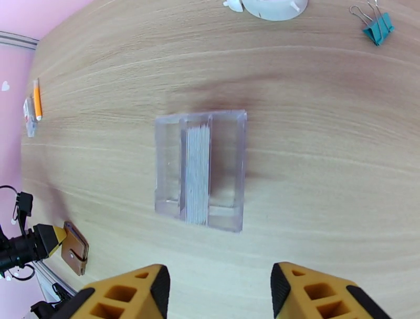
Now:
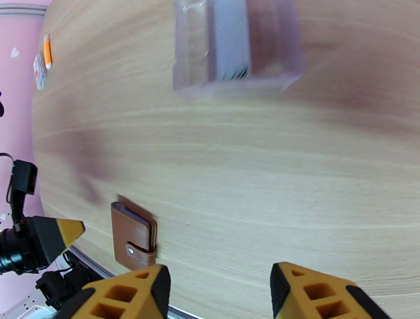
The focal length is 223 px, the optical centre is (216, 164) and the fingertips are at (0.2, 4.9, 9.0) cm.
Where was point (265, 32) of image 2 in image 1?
[225, 161]
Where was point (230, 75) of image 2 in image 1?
[196, 222]
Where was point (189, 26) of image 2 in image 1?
[167, 140]
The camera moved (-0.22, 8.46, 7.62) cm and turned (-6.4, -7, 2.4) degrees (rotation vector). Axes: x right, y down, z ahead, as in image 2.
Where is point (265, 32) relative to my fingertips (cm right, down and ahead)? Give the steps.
Match in image 1: (225, 161)
Lens distortion: too large to triangulate
Depth ~ 16.5 cm
Right of the camera ~ 4.3 cm
Down from the camera ~ -11.7 cm
From the fingertips = (right, down, depth) - fingertips = (4.3, -11.7, 16.5) - (0.2, 4.9, 9.0) = (4.1, -16.6, 7.5) cm
If I closed now, would that point be between the fingertips? no
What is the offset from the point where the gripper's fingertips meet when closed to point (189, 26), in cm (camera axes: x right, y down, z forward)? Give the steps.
Match in image 1: (167, 140)
Lens distortion: too large to triangulate
Depth ~ 19.4 cm
Right of the camera ~ -2.8 cm
Down from the camera ~ -14.3 cm
From the fingertips = (right, down, depth) - fingertips = (-2.8, -14.3, 19.4) - (0.2, 4.9, 9.0) = (-3.0, -19.2, 10.4) cm
If I closed now, would that point be between the fingertips? no
